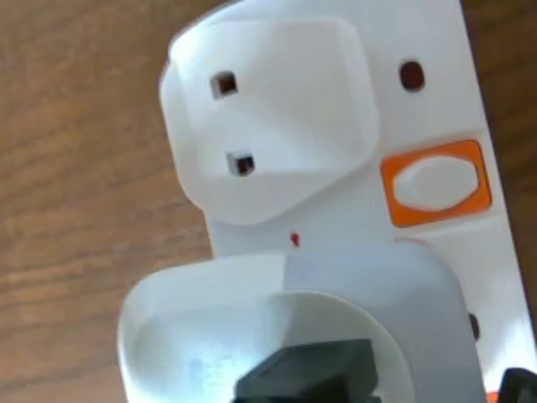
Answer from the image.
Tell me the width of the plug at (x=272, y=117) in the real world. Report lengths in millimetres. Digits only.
46
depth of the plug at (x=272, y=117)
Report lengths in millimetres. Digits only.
127
